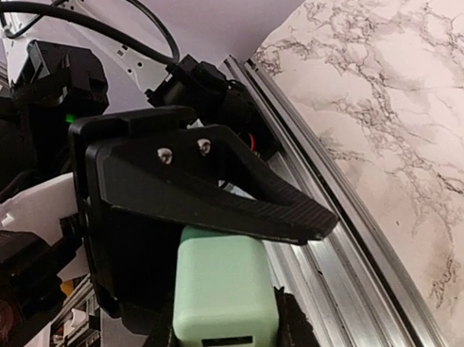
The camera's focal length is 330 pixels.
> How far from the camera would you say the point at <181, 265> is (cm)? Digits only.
9.1
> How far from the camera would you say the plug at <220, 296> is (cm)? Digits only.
7.6
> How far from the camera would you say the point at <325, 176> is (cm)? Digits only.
34.7
